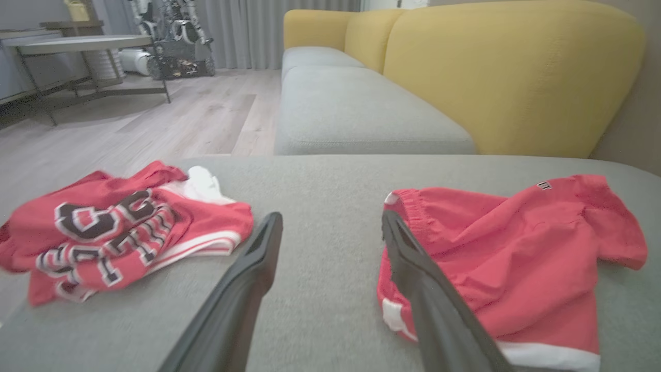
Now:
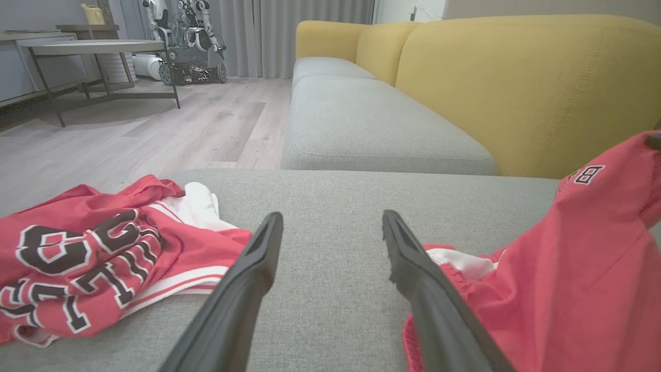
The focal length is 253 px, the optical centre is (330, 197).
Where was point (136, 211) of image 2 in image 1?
[149, 190]
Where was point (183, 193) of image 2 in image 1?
[186, 177]
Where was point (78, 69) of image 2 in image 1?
[65, 67]
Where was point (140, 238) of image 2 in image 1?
[156, 212]
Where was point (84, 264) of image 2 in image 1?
[114, 231]
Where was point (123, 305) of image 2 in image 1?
[147, 263]
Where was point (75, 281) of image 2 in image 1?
[108, 243]
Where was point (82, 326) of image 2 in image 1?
[116, 279]
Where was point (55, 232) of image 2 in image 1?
[85, 207]
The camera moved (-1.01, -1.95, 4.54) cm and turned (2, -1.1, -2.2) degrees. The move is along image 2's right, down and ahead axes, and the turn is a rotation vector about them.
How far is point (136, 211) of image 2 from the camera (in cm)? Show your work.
In image 1: (149, 190)
Lens distortion: small
Corrected for the turn = (149, 190) rotated by (-2, 1.1, 2.2) degrees = (157, 192)
Shift in x = 157 - 136 = 21 px
Pixels from centre = 157 - 330 = -173 px
Depth = (focal length * move right - pixels from centre * move ahead) / shift = (253 * (-1.01) - (-173) * 4.54) / 21 = (-255.53 - (-785.42)) / 21 = 529.89 / 21 = 25.2 cm
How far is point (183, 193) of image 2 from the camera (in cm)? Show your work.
In image 1: (186, 177)
Lens distortion: small
Corrected for the turn = (186, 177) rotated by (-2, 1.1, 2.2) degrees = (193, 181)
Shift in y = 181 - 193 = -12 px
Pixels from centre = 181 - 197 = -16 px
Depth = (focal length * move down - pixels from centre * move ahead) / shift = (253 * (-1.95) - (-16) * 4.54) / (-12) = (-493.35 - (-72.64)) / (-12) = -420.71 / (-12) = 35.1 cm
